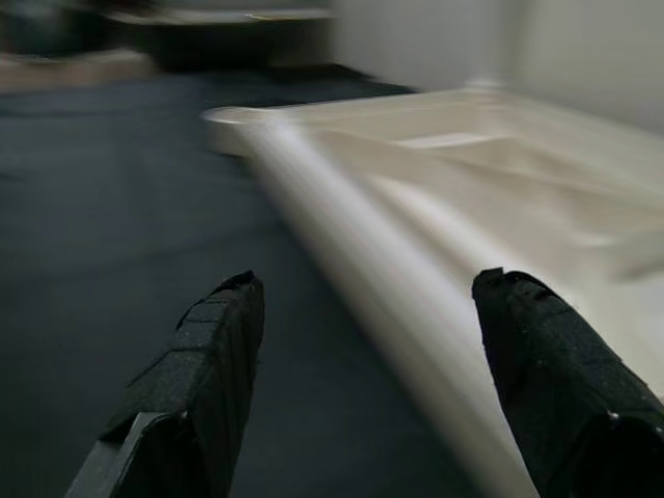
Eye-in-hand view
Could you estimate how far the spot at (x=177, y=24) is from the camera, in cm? 79.4 cm
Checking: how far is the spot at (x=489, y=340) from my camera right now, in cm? 9.2 cm
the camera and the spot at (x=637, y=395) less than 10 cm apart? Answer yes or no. yes
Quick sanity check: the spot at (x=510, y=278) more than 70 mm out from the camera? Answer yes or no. yes
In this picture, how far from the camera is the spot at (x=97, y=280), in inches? 9.8 in
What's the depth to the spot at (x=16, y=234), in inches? 11.3 in
